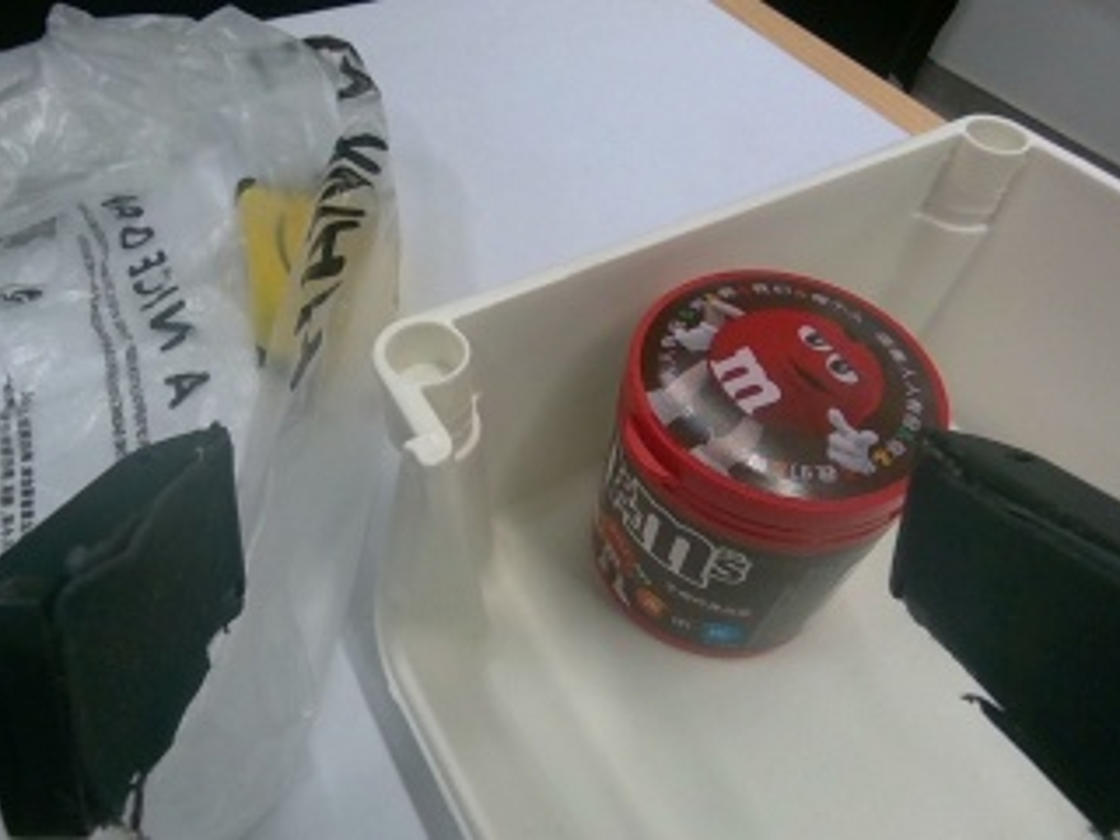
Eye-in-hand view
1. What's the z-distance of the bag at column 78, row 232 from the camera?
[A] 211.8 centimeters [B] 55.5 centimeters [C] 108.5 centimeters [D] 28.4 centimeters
[D] 28.4 centimeters
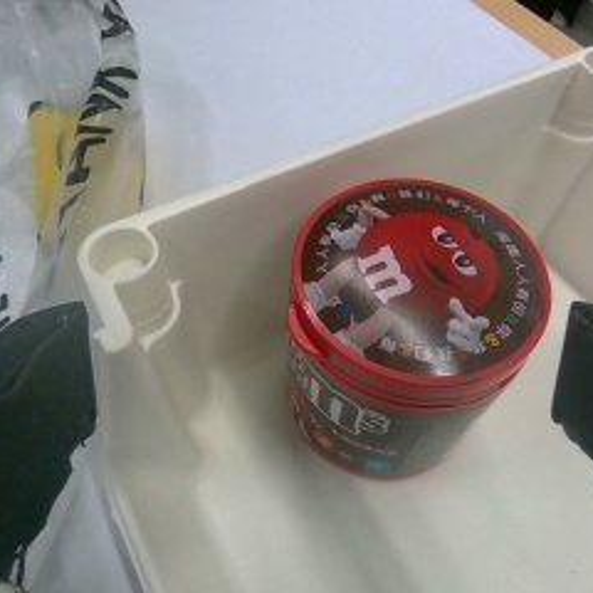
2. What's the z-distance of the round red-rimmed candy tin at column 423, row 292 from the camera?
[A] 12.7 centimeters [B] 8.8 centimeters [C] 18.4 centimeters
[A] 12.7 centimeters
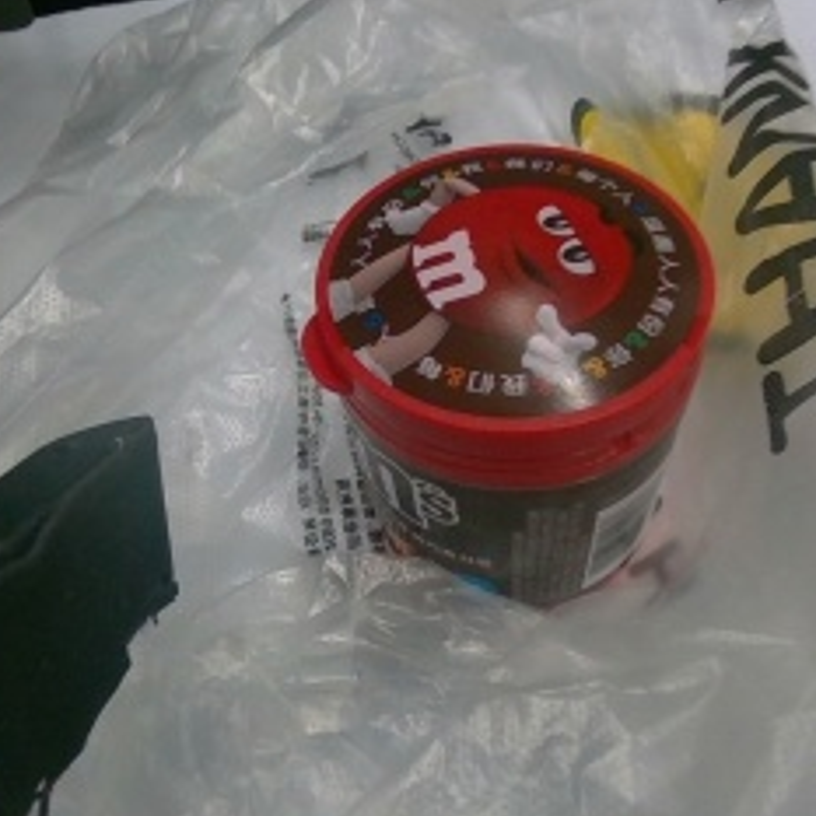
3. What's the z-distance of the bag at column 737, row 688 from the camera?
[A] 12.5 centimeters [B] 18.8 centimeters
[A] 12.5 centimeters
